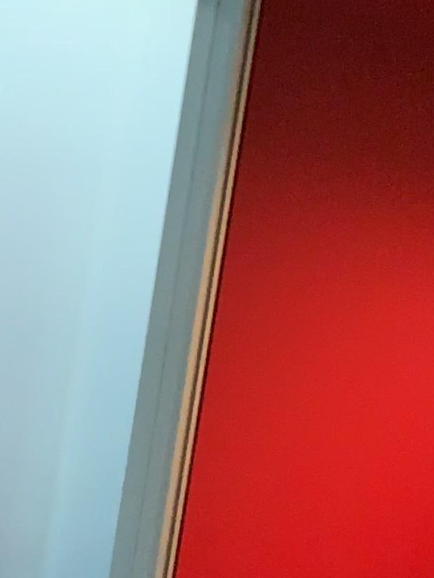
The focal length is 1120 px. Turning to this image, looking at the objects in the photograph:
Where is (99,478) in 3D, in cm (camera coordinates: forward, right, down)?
(144, -15, 24)

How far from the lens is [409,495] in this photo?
180 cm

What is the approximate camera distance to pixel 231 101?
4.51 ft

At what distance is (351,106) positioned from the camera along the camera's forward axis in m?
1.53

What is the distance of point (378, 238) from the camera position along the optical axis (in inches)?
63.8

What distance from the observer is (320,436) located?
160 cm

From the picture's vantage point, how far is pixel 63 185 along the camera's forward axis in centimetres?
132

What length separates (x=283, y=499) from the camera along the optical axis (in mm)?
1568

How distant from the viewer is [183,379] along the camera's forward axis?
1.40m

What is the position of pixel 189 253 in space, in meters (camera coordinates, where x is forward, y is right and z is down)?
(1.38, -0.03, -0.04)

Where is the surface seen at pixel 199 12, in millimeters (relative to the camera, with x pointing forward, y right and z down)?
(1390, -21, -346)

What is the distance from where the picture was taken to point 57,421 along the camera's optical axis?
138 cm
